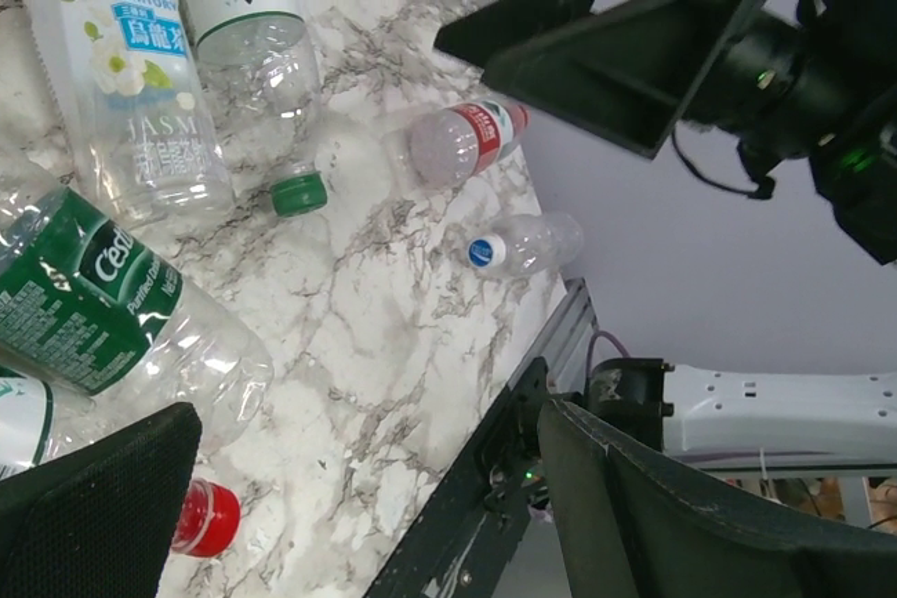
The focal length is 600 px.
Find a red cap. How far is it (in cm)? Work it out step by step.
Location: (209, 517)
Edges: (198, 555), (219, 487)
Size in pixels = √((219 − 198)² + (555 − 487)²) = 71 px
True size ≈ 3.0 cm
Depth = focal length × true size / size in pixels = 600 × 3.0 / 71 = 25.4 cm
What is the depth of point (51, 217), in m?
0.205
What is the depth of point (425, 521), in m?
0.466
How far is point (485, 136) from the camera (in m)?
0.509
